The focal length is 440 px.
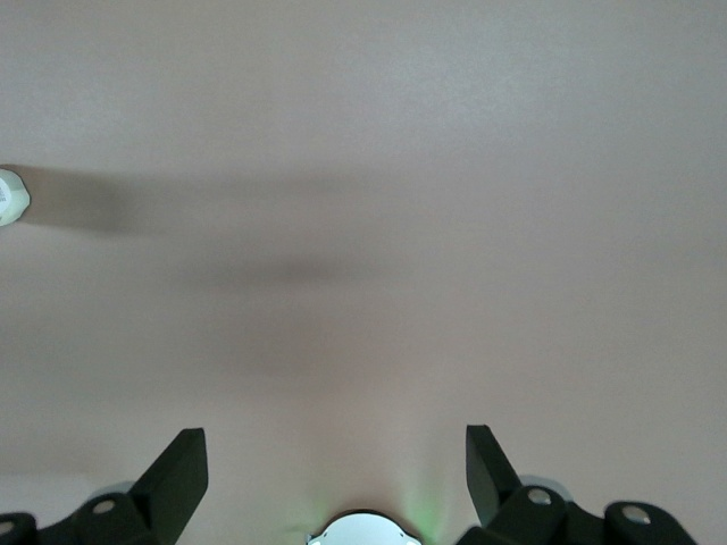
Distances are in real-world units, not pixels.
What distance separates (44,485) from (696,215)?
3.413ft

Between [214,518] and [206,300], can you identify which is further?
[214,518]

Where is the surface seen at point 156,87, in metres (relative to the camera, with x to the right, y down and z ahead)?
(-0.247, -0.220, 0.514)

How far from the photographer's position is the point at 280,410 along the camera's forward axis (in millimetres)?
654

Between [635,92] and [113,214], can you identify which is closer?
[635,92]

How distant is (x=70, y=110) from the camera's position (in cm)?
52.3

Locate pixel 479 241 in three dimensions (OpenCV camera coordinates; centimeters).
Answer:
(14.6, -4.2, 56.5)

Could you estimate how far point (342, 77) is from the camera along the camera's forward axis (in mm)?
507

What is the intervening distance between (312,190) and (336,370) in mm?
258

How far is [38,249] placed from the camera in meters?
0.580

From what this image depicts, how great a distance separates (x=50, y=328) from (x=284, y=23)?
521mm

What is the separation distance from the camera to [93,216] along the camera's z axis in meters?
0.564

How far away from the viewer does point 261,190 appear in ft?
1.805

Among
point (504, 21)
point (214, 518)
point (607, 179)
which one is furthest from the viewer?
point (214, 518)

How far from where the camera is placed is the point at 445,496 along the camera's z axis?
70.0 centimetres

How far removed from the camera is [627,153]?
526 mm

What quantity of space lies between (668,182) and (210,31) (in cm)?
57.3
